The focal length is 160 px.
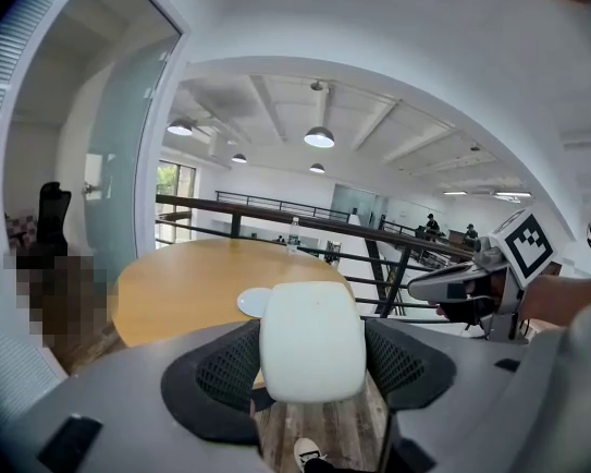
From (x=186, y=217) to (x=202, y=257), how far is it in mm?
6521

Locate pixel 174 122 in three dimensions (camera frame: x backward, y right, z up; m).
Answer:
(-2.588, -2.528, 2.327)

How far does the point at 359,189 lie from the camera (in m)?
6.716

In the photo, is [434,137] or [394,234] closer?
[394,234]

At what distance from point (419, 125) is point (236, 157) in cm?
641.8

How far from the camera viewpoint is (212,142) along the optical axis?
13.012ft

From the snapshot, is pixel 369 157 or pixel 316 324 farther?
pixel 369 157

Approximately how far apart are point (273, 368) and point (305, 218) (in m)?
1.115

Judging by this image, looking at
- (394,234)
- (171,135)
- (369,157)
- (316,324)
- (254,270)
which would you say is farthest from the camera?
(369,157)

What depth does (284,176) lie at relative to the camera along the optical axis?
705.2cm

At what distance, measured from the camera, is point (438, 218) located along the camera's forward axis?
20.870ft

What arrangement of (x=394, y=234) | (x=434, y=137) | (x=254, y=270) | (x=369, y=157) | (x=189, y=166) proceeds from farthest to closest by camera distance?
(x=369, y=157) → (x=189, y=166) → (x=434, y=137) → (x=394, y=234) → (x=254, y=270)

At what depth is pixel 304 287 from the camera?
0.309 ft

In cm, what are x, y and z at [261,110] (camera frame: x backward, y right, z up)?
(-428.9, -109.2, 384.0)

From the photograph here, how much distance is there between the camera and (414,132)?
364.4 centimetres

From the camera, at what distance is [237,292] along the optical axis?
54.7 cm

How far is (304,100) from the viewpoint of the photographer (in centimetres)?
364.0

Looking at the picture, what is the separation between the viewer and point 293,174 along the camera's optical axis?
22.937ft

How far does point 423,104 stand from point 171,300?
353.6 cm

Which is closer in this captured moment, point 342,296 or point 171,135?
point 342,296

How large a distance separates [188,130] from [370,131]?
4.889 m

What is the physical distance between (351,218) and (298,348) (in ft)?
22.870

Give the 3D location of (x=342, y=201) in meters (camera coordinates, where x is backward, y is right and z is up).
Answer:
(-6.951, 2.054, 1.578)
